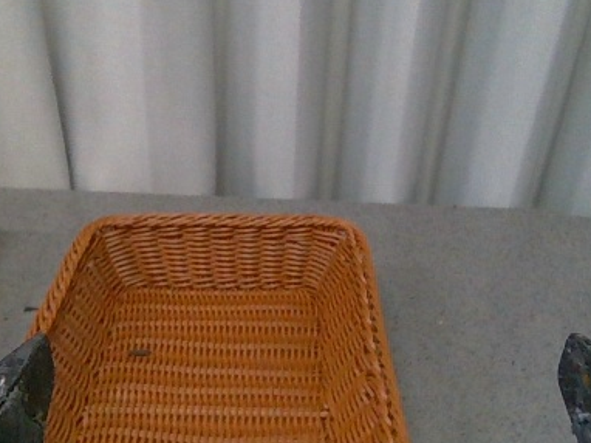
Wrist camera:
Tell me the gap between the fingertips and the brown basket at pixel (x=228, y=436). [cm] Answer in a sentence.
The gap from the gripper tips to the brown basket is around 33.7 cm.
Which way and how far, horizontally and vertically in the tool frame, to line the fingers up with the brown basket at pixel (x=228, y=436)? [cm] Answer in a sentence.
Aligning the claw with the brown basket at pixel (x=228, y=436) in the tool frame takes 1.9 cm left and 26.6 cm down.
